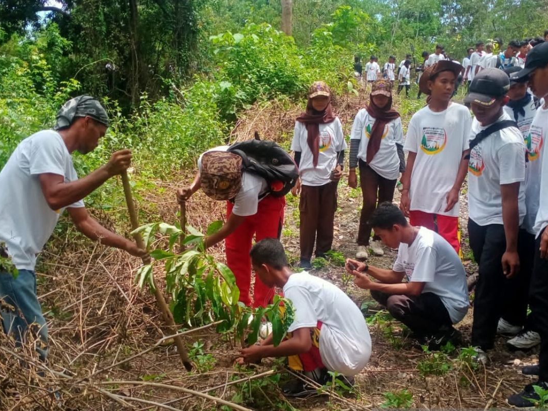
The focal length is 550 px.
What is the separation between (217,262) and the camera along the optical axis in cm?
270

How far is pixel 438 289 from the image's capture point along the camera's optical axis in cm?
379

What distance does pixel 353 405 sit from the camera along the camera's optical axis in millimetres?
2720

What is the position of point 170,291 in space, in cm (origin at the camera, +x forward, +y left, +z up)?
(274, 52, -43)

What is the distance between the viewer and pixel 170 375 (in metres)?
3.42

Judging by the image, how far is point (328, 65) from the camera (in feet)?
40.2

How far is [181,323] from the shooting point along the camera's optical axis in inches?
116

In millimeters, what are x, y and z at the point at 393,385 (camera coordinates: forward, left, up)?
(3406, -741, -1119)

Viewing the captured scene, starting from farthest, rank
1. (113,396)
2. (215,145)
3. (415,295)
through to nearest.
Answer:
(215,145) > (415,295) > (113,396)

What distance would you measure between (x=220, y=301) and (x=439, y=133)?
2612 millimetres

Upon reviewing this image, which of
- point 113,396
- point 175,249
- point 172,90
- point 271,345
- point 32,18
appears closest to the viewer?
point 113,396

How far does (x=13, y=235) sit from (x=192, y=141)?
16.4 feet

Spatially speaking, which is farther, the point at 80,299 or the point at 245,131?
the point at 245,131

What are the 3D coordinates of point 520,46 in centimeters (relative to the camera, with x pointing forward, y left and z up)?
(1236, -556, 359)

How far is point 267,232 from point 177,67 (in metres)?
11.3

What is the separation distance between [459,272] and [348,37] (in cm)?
1320

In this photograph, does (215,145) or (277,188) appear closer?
(277,188)

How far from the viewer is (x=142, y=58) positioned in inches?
570

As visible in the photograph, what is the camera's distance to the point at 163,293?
436 centimetres

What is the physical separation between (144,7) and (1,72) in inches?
261

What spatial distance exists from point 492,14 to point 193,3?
60.3 feet

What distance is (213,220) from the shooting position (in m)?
5.72

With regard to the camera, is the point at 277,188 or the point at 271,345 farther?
the point at 277,188
